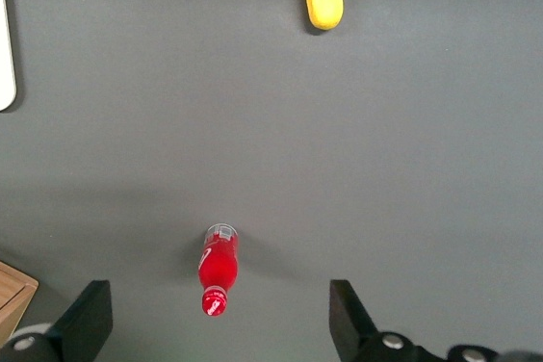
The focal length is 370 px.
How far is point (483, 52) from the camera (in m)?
0.549
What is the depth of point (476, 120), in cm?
57.0
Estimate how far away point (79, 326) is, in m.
0.112
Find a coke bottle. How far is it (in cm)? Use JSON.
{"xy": [218, 268], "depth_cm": 46.0}
